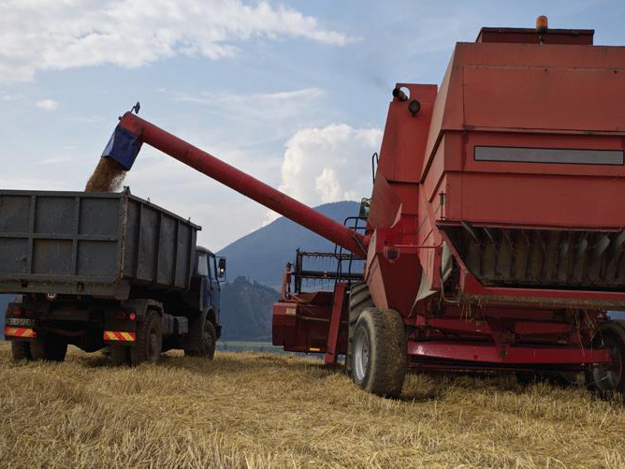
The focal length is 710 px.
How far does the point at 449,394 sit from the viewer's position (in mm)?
7452

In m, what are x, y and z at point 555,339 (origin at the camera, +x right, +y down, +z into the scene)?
(2.67, 1.15, 7.70)

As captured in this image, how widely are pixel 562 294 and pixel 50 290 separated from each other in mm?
7370

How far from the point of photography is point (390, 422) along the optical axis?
5373 mm

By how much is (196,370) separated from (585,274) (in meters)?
6.25

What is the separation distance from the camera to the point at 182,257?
13.1 meters

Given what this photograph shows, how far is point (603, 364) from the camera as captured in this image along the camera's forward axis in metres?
7.37

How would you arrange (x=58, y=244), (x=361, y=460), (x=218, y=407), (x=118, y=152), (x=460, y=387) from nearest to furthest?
1. (x=361, y=460)
2. (x=218, y=407)
3. (x=460, y=387)
4. (x=58, y=244)
5. (x=118, y=152)

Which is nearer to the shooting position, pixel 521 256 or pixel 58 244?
pixel 521 256

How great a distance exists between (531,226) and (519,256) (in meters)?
0.31

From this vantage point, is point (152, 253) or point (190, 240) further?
point (190, 240)

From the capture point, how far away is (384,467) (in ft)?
11.9

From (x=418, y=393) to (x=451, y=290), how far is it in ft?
5.25

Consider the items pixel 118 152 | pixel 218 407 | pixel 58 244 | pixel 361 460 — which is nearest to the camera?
pixel 361 460

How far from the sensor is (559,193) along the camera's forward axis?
257 inches

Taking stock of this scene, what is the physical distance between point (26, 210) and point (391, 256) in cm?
608

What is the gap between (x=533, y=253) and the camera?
6511 millimetres

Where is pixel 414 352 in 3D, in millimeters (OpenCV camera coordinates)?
(1091, 1255, 7489)

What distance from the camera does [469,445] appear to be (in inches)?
175

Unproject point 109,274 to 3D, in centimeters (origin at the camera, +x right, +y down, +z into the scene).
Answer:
(-295, 58, 1029)

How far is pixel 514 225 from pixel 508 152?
2.39ft

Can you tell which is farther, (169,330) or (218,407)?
(169,330)

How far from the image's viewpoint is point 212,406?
6.28m
